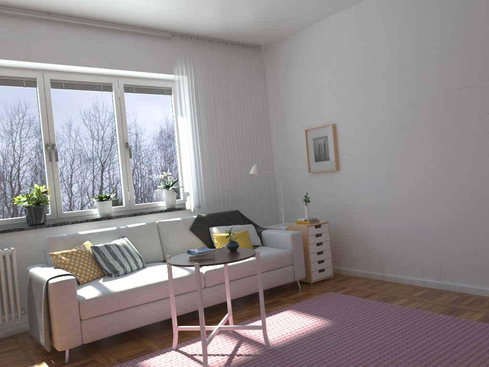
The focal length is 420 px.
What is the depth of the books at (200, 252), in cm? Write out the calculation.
Endpoints: (186, 252), (214, 248)
True size ≈ 19.6 cm
Apparent size = √((214 - 186)² + (252 - 248)²) = 28 px
Distance = focal length · true size / apparent size = 420 · 19.6 / 28 = 294.0 cm
